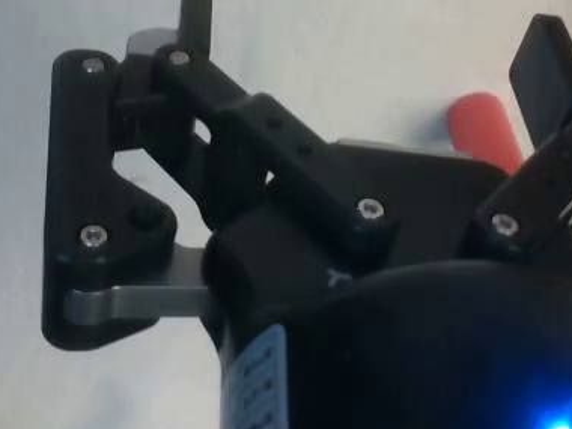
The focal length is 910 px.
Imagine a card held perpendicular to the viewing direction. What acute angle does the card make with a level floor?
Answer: Around 42 deg
